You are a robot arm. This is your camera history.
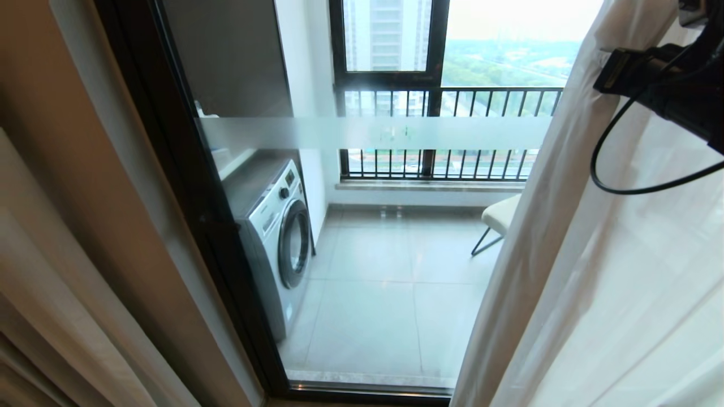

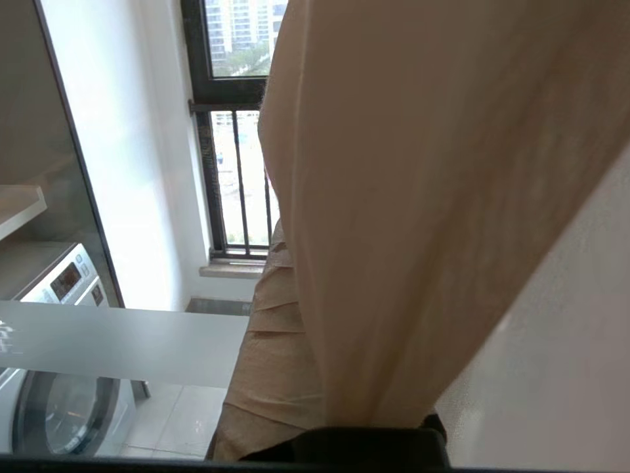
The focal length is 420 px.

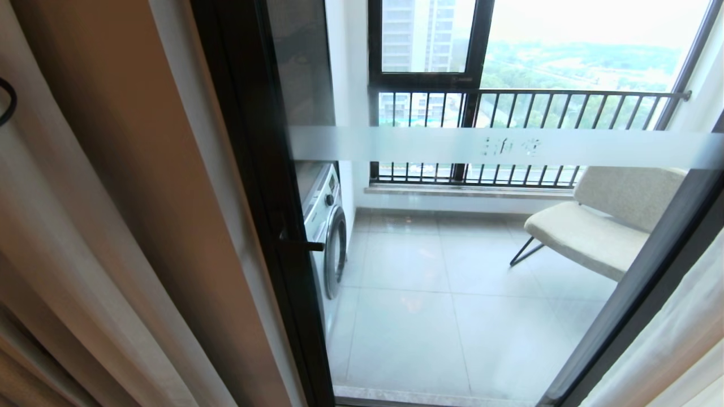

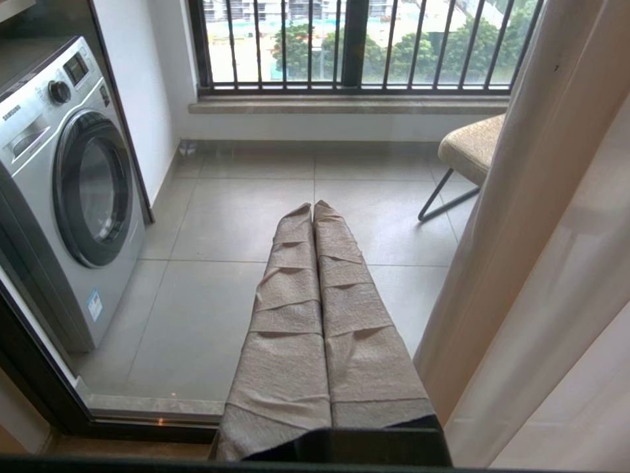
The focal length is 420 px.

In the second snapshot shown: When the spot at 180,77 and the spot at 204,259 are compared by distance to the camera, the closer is the spot at 180,77.
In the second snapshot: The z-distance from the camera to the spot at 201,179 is 180 cm.
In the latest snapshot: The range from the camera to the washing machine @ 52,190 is 99 cm.
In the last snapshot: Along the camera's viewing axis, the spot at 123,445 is 108 cm out.
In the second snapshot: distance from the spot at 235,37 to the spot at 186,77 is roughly 24 cm
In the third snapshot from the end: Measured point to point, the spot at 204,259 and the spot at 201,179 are 35 cm apart.
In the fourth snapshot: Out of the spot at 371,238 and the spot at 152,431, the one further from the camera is the spot at 371,238.
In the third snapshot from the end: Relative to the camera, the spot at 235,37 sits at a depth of 158 cm.
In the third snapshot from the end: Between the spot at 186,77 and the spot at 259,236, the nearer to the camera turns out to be the spot at 186,77.
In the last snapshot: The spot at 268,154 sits 198 cm from the camera.
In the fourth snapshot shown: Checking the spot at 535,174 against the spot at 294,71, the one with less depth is the spot at 535,174.
